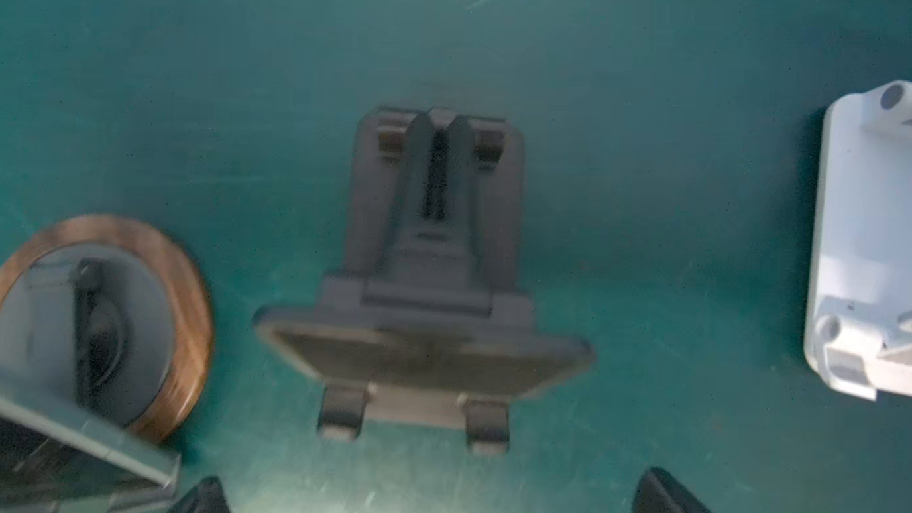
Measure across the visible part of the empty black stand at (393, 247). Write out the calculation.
Real size ≈ 11.8 cm
Edges: (356, 135), (454, 429)
Size in the image = √((454 − 356)² + (429 − 135)²) = 310 px
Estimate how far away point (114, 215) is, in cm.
18.4
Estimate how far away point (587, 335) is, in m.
0.186
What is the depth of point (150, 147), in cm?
19.6
